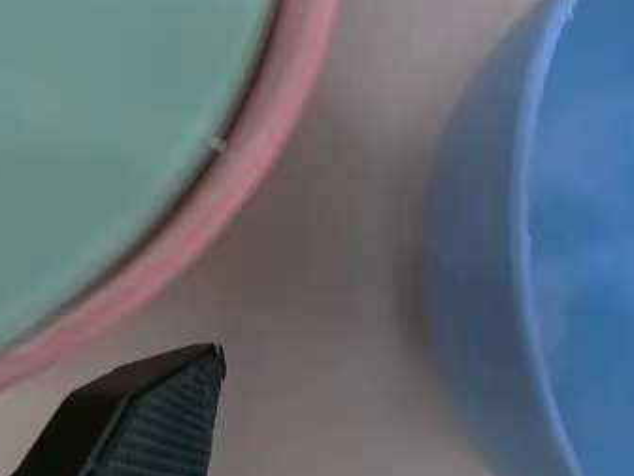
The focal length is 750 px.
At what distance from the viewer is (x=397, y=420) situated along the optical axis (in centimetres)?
15.8

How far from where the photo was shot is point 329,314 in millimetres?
151

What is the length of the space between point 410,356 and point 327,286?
2.7 centimetres

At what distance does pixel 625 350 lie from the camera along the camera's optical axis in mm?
194

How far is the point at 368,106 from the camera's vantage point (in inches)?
6.46

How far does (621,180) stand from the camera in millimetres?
192

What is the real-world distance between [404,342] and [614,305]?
70mm

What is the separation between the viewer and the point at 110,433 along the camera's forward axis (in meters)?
0.07

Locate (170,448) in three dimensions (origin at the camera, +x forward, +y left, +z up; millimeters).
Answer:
(82, 16, -23)

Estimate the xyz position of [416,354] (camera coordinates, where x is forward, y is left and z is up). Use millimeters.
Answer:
(164, -22, -26)

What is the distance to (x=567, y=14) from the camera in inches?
4.53

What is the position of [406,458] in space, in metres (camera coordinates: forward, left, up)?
(0.158, -0.020, -0.048)

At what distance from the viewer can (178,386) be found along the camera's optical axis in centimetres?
8.4

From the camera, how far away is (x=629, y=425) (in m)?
0.18

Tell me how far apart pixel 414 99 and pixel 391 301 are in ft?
0.15
